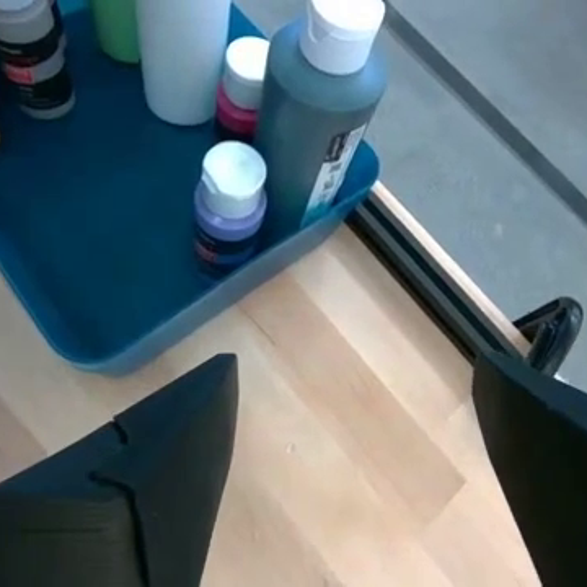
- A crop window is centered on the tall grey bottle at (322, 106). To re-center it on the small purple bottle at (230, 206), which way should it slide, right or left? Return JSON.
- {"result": "left"}
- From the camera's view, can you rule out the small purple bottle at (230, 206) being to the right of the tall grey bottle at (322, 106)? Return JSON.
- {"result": "yes"}
